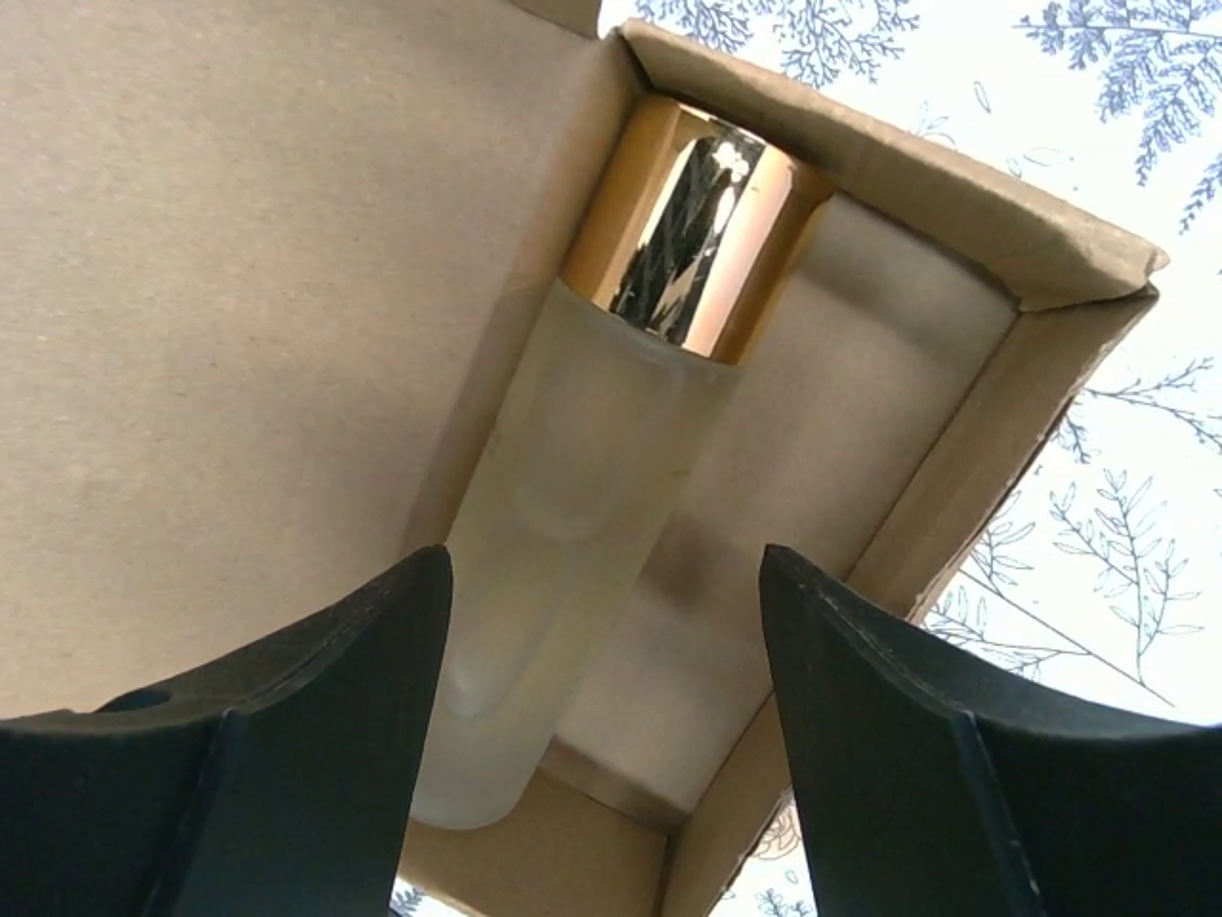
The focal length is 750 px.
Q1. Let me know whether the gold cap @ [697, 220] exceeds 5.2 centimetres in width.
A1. no

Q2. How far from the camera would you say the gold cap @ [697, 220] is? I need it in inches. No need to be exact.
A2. About 5 inches from the camera.

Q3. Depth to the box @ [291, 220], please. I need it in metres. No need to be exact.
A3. That's 0.12 metres.

